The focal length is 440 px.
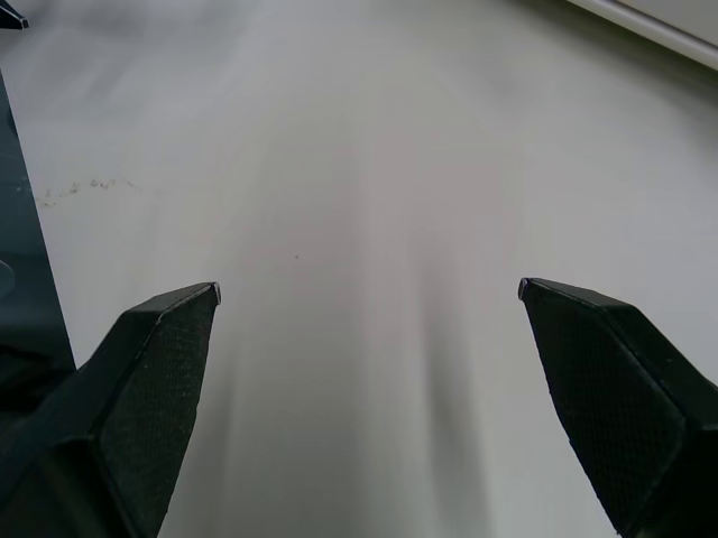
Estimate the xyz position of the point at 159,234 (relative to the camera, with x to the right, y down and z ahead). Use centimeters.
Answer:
(-8.8, -1.5, 20.4)

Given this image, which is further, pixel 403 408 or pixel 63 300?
pixel 63 300

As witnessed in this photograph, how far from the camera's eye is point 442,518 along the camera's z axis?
0.437 ft

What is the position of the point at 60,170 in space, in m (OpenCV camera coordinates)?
(-0.155, -0.052, 0.236)

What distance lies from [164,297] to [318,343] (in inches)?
3.41

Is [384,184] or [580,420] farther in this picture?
[384,184]

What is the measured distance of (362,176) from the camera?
8.27 inches

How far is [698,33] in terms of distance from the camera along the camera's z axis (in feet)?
0.632

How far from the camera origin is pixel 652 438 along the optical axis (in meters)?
0.060

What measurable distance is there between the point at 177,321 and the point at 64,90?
270 mm

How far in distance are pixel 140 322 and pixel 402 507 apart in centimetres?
10.4

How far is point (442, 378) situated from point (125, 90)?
248mm

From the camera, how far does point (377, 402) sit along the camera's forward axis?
154 millimetres

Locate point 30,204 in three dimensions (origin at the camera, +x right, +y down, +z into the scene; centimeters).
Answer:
(-16.4, -3.2, 22.6)

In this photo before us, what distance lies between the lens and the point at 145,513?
2.51 inches

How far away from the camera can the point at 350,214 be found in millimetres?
199

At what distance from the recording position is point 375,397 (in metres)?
0.155

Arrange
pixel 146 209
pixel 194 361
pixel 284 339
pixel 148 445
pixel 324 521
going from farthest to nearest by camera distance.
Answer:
1. pixel 146 209
2. pixel 284 339
3. pixel 324 521
4. pixel 194 361
5. pixel 148 445

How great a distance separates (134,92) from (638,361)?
290 mm

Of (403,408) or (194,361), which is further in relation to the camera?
(403,408)

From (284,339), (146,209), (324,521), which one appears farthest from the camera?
(146,209)

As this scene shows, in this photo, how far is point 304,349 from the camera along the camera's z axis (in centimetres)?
16.6

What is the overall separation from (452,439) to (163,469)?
0.332 ft
